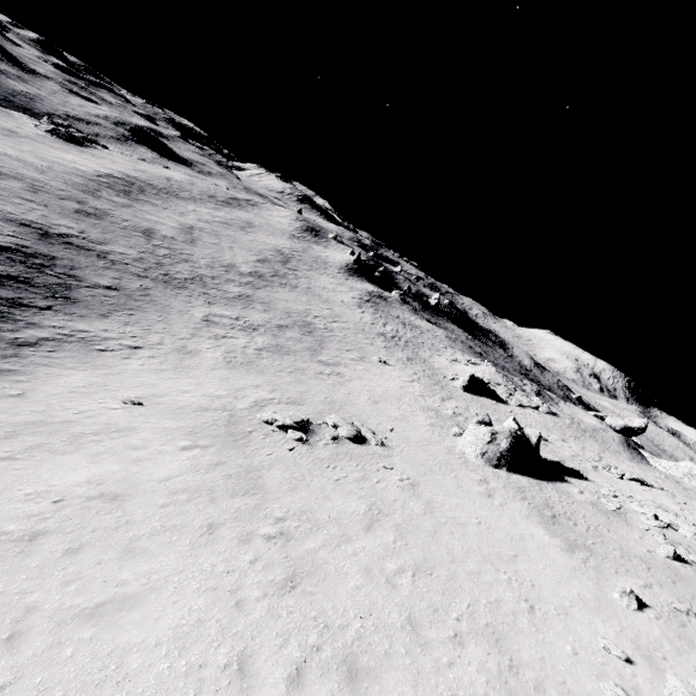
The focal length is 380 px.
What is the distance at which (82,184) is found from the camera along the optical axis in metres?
59.2

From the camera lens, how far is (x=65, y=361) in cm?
1943

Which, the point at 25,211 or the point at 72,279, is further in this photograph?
the point at 25,211

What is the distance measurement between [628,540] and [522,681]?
38.4ft

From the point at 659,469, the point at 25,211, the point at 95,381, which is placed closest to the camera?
the point at 95,381

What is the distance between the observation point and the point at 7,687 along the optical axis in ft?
20.4

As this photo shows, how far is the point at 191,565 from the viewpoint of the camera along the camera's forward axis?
31.6 ft

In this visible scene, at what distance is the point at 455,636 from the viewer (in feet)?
30.9

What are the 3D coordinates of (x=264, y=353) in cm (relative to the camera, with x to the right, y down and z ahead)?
(-733, 52, 3357)

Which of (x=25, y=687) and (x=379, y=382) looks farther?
(x=379, y=382)

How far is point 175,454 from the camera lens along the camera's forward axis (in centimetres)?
1464

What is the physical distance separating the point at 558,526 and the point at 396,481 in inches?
284

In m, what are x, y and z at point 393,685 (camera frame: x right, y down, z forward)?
(0.92, 6.96, 7.78)

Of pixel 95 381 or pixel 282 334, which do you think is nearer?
pixel 95 381

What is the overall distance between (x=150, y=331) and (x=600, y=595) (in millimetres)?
29074

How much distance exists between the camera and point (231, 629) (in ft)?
26.9

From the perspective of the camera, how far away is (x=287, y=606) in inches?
358

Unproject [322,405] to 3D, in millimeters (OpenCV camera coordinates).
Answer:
(-1719, 3803, 25295)

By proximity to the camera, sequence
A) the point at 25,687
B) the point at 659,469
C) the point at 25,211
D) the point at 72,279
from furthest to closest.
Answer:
the point at 659,469
the point at 25,211
the point at 72,279
the point at 25,687

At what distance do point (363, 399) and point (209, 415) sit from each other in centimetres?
1335

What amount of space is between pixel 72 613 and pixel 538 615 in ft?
38.5

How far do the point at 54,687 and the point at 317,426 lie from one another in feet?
50.4

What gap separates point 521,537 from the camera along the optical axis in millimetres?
15004
